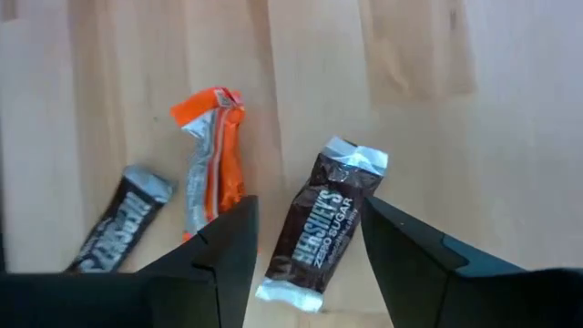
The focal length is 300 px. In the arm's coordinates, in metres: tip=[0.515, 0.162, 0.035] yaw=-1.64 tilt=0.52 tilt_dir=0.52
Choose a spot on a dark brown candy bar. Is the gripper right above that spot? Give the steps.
Dark brown candy bar: at (322, 220)
Where the gripper would land: (326, 209)
Error right in the picture ≈ -0.001 m
Error up in the picture ≈ -0.005 m
Picture right, in the arm's axes = (cos(yaw), sin(yaw)) = (cos(-1.64), sin(-1.64)) = (-0.069, -0.998)
Picture up, in the arm's axes = (-sin(yaw), cos(yaw)) = (0.998, -0.069)
Move = error right * picture right + error up * picture up = -0.001 * (-0.069, -0.998) + (-0.005) * (0.998, -0.069) = (-0.005, 0.001) m
New position = tip + move = (0.515, 0.162) + (-0.005, 0.001) = (0.510, 0.163) m
Length of the move = sqrt((-0.005)^2 + 0.001^2) = 0.005 m
Lined up (within 0.02 m)? 0.005 < 0.02, so yes
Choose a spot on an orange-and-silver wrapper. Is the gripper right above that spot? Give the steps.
Orange-and-silver wrapper: at (209, 115)
Where the gripper would land: (326, 209)
Error right in the picture ≈ -0.051 m
Error up in the picture ≈ 0.042 m
Picture right, in the arm's axes = (cos(yaw), sin(yaw)) = (cos(-1.64), sin(-1.64)) = (-0.069, -0.998)
Picture up, in the arm's axes = (-sin(yaw), cos(yaw)) = (0.998, -0.069)
Move = error right * picture right + error up * picture up = -0.051 * (-0.069, -0.998) + 0.042 * (0.998, -0.069) = (0.045, 0.048) m
New position = tip + move = (0.515, 0.162) + (0.045, 0.048) = (0.560, 0.210) m
Length of the move = sqrt(0.045^2 + 0.048^2) = 0.066 m
Lined up (within 0.02 m)? 0.066 >= 0.02, so no
